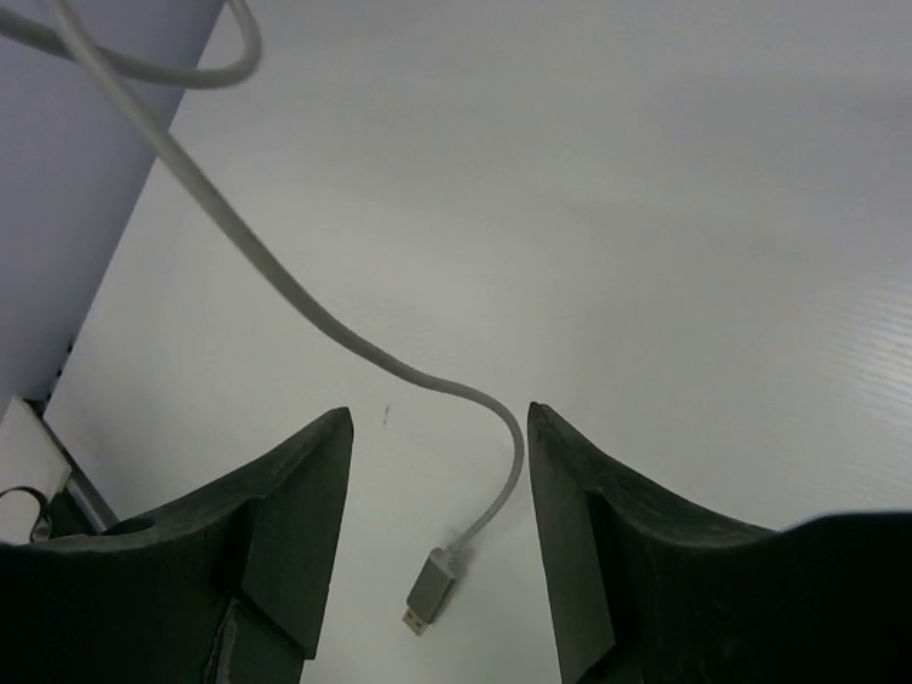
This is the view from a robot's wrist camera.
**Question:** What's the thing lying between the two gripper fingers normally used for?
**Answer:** It's a USB connector, normally used to plug a cable into a computer or charger for data or power.

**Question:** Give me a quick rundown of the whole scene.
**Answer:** Two black gripper fingers reach in from the bottom of the frame over a plain, pale surface. A light grey cable runs down from the top left and curves round to a USB connector lying between the fingers. There's a greyish area along the left side, with some partly hidden dark and white items at the lower left.

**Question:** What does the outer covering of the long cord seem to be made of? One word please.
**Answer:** Plastic

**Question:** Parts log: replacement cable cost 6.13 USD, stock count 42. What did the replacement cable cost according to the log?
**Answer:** The replacement cable cost 6.13 USD.

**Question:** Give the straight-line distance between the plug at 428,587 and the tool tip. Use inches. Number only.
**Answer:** 6

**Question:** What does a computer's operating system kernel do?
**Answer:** It manages the hardware and shares resources like CPU time and memory between programs.

